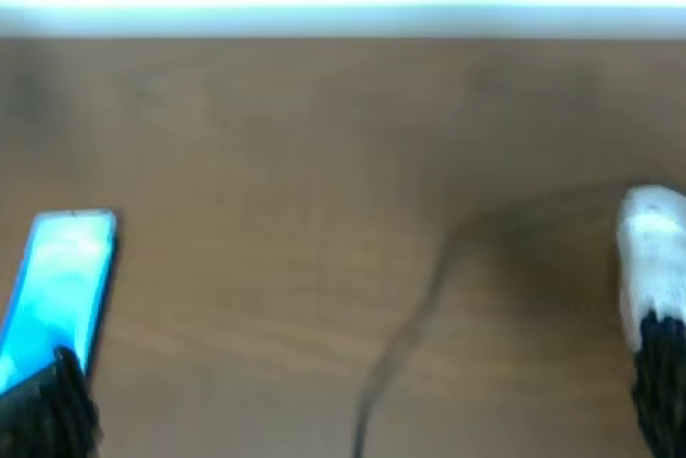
Query: Test item: indicate whether the phone at (x=61, y=296) is located left or right of the gripper. Not visible? Then just say not visible.
Result: left
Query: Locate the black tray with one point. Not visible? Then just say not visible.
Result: not visible
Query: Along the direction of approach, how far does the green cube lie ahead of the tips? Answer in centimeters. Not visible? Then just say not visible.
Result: not visible
